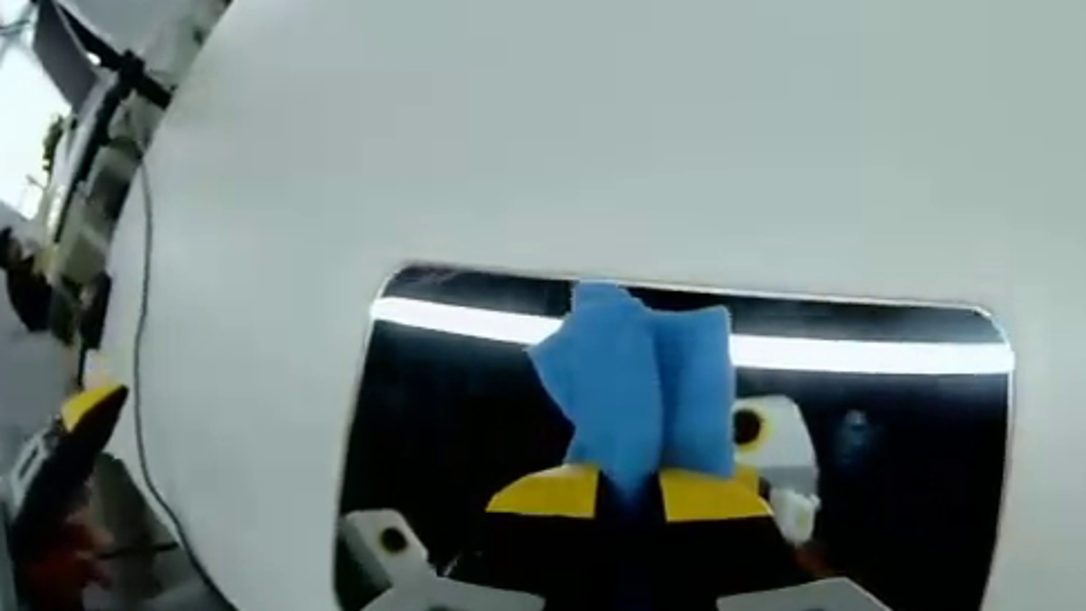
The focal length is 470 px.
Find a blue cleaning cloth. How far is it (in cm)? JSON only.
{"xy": [637, 377], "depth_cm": 10.8}
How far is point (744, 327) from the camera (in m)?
0.136
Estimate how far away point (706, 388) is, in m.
0.112
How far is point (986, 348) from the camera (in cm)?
11.0
